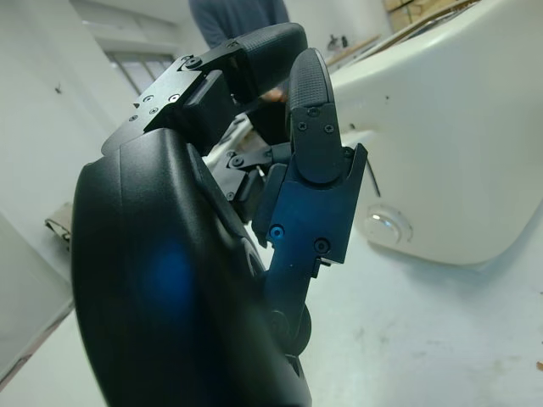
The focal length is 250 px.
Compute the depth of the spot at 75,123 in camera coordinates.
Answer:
215.1 centimeters
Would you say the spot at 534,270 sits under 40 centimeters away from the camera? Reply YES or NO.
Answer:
YES
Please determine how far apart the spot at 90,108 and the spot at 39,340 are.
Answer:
189.6 centimeters
